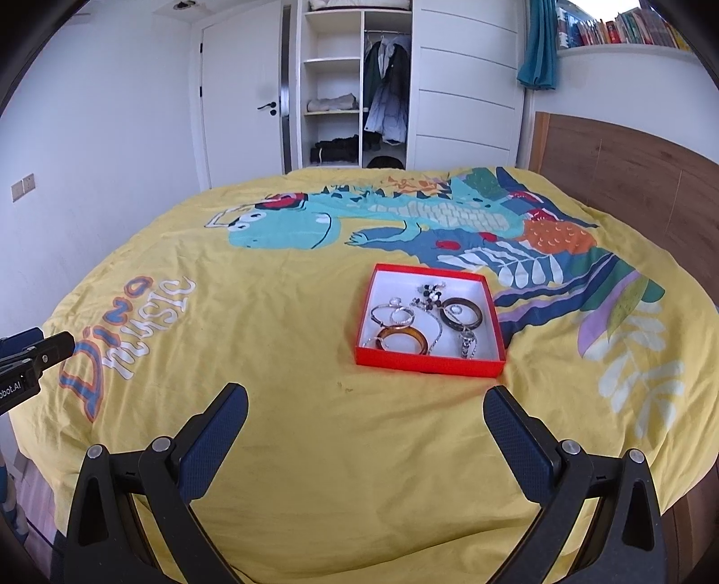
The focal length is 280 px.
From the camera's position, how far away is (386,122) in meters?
1.403

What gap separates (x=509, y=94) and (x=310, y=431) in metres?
1.965

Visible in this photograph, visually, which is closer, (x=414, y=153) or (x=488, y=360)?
(x=488, y=360)

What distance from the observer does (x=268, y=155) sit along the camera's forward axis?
1.864 meters

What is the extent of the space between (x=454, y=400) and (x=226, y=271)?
51.3cm

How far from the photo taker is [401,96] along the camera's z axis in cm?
130.6

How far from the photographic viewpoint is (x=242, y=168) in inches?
77.90

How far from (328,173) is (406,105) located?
73.8cm

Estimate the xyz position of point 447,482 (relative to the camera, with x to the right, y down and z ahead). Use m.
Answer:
(0.085, 0.184, 0.239)

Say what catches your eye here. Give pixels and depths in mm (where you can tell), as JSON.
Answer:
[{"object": "amber bangle", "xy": [402, 339]}, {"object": "white door", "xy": [243, 99], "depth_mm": 1574}, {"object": "open wardrobe", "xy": [355, 86]}, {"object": "red-rimmed white tray", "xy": [427, 365], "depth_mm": 351}, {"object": "dark bangle", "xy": [462, 312]}, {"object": "watch", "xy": [468, 344], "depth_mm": 385}]

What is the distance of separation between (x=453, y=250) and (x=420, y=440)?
1.533ft

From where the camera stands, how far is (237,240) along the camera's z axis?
67.0cm

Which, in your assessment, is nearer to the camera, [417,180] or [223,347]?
[223,347]

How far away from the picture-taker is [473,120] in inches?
52.02

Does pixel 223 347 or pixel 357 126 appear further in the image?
pixel 357 126

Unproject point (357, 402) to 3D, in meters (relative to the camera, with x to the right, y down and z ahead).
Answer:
(-0.010, 0.116, 0.323)

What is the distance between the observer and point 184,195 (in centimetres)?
190.5

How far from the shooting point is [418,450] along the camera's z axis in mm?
269
